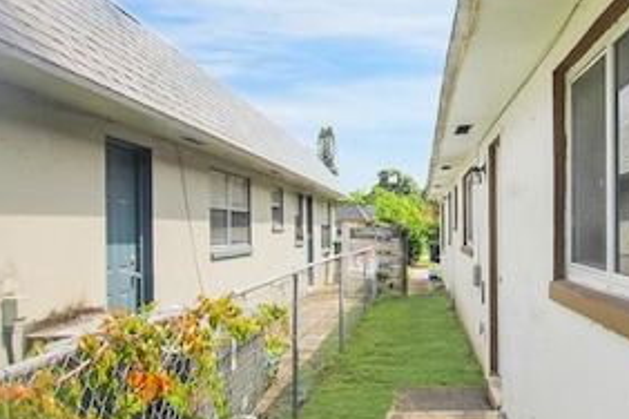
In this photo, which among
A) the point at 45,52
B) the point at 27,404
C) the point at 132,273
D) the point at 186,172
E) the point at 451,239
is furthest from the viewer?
the point at 451,239

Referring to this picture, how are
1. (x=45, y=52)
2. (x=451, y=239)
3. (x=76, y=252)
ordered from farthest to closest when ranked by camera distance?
(x=451, y=239) → (x=76, y=252) → (x=45, y=52)

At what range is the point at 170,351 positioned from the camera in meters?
3.47

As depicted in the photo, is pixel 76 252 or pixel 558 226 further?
pixel 76 252

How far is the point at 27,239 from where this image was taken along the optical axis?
19.1 feet

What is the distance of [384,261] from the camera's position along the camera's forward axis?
17.9 meters

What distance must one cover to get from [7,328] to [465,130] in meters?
5.28

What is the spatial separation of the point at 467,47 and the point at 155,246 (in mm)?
5416

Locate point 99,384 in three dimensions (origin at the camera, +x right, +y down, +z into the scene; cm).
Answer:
(-87, 73, 277)

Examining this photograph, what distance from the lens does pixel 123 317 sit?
298 cm

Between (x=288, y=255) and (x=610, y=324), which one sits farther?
(x=288, y=255)

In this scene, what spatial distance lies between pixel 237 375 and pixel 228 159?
6.01 meters

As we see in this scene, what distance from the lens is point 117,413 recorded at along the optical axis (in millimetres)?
2690

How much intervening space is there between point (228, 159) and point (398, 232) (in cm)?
840

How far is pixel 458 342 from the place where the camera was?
981 cm

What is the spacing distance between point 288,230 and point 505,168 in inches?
414

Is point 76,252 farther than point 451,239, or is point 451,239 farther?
point 451,239

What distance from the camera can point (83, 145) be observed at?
6805mm

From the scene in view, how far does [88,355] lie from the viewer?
2.79 metres

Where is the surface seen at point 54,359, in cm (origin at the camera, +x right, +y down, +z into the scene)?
(-98, 59, 263)

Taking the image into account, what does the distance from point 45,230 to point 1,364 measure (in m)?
1.25

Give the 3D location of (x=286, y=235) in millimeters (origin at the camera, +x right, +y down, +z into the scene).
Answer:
(-591, 664, 15900)

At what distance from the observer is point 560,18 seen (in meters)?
3.41
